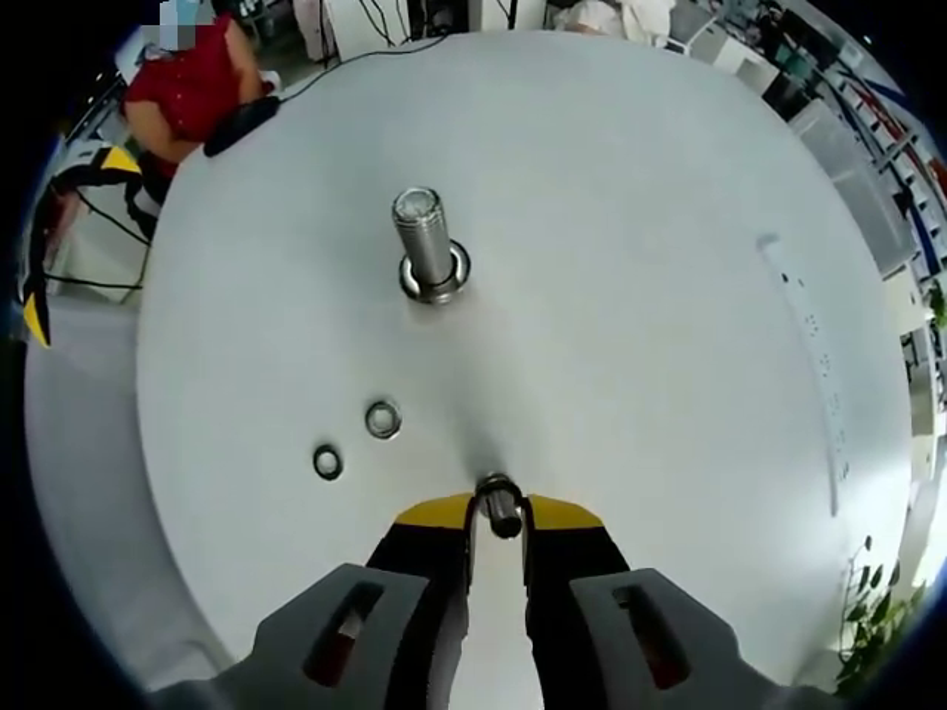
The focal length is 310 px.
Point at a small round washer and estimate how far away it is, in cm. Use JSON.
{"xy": [382, 417], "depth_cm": 15.2}
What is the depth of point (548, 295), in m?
0.167
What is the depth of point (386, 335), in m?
0.161
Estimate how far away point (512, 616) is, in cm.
13.0
